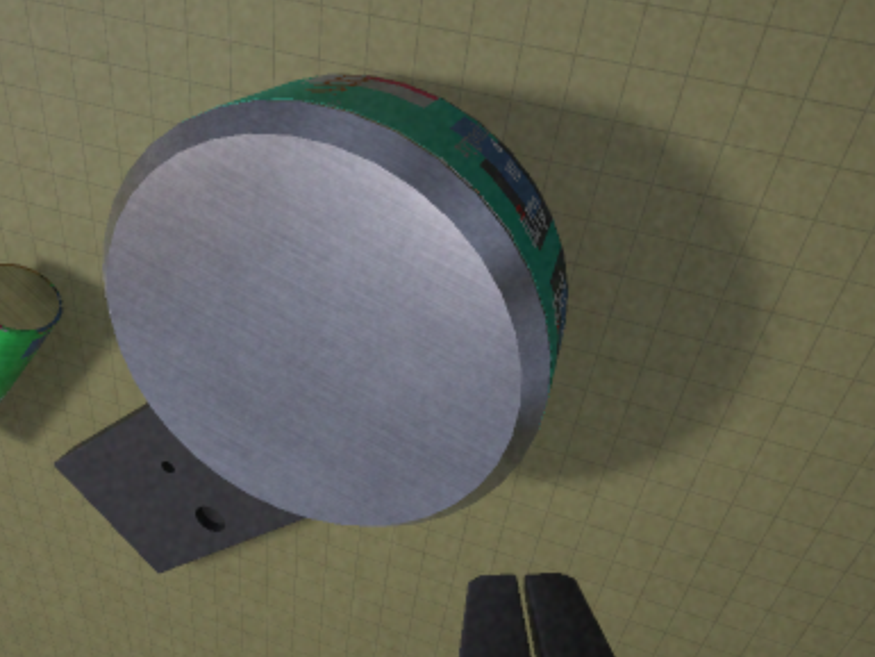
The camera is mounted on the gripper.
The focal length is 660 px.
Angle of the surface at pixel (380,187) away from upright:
90°
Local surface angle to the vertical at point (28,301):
0°
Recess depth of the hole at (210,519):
0.3 cm
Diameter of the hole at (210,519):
1.0 cm
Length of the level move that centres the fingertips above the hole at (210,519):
11.1 cm
